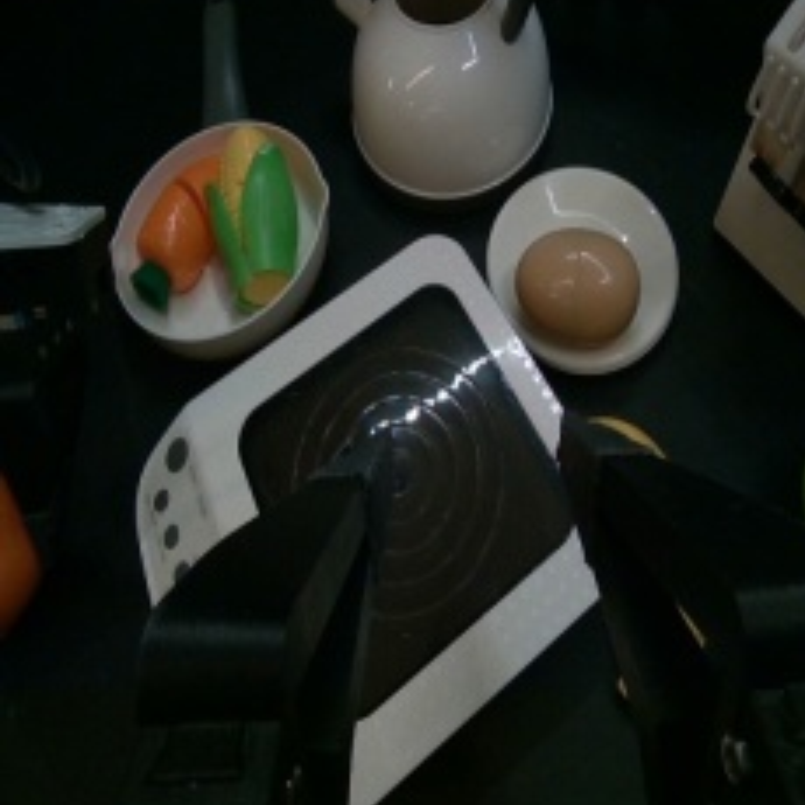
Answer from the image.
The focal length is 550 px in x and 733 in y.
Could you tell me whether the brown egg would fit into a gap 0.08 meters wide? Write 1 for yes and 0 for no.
1
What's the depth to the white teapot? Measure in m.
approx. 0.259 meters
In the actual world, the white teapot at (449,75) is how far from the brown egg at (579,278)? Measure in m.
approx. 0.097 meters
